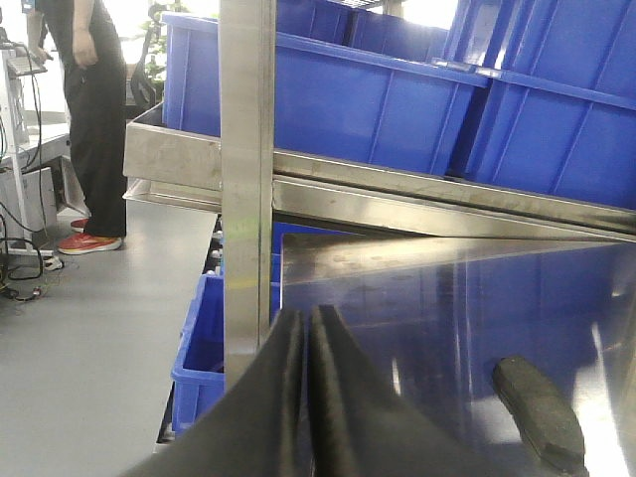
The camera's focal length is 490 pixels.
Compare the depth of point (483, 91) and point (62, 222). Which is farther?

point (62, 222)

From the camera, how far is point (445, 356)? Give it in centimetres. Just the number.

40.1

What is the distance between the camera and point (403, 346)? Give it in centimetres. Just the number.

41.0

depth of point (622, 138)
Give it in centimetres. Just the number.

73.0

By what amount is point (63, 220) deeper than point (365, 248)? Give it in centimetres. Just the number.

200.4

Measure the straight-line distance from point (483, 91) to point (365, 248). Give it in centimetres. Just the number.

33.2

